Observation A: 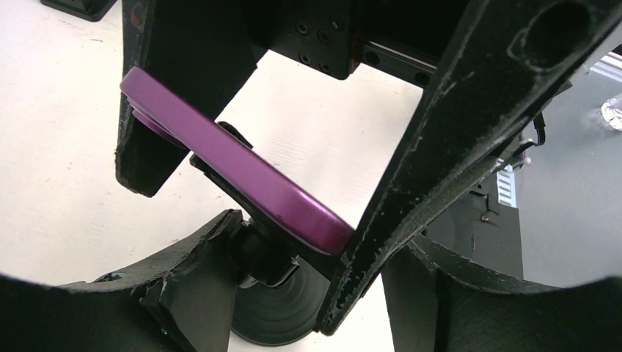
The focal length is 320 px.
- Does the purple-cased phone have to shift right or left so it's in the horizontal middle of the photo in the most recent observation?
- Right.
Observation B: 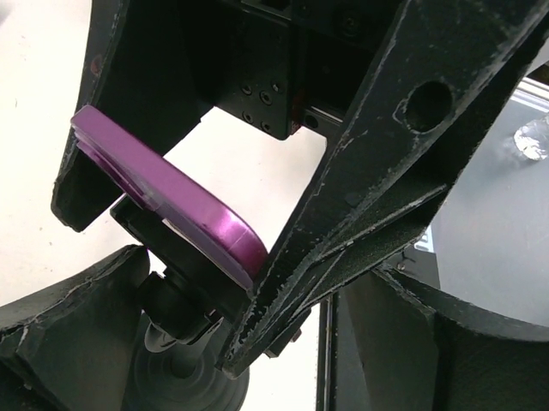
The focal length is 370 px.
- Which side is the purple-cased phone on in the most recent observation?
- Left.
